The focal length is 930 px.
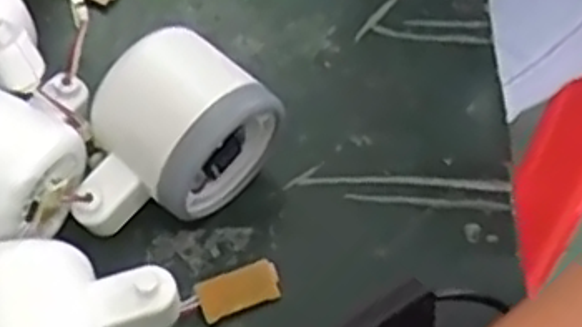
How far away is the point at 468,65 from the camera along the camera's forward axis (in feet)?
1.385

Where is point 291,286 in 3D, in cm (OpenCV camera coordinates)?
(0.0, 4.8, 36.1)

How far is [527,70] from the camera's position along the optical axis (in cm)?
67.0

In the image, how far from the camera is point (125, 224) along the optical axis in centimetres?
36.3

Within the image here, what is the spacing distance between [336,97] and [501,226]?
87 millimetres

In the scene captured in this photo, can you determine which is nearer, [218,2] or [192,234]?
[192,234]

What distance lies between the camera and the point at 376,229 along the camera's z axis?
0.376 m

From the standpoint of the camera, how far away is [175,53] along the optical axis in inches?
14.02

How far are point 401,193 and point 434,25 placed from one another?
8.5 centimetres

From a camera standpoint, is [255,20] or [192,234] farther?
[255,20]

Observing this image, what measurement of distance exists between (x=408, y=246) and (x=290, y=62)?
0.324ft

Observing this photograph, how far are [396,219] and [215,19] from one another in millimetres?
125

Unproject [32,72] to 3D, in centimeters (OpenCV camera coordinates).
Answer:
(-9.7, -3.5, 34.4)

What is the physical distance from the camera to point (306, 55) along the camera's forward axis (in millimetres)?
414

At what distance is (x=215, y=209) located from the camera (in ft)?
1.212

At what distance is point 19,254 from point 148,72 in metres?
0.088

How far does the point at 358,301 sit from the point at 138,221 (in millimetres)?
91

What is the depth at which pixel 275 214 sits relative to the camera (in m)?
0.377

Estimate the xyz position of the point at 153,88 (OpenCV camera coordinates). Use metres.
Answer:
(-0.051, -0.028, 0.348)

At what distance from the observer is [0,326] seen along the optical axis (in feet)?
0.947

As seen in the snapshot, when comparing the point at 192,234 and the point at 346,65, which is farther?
the point at 346,65
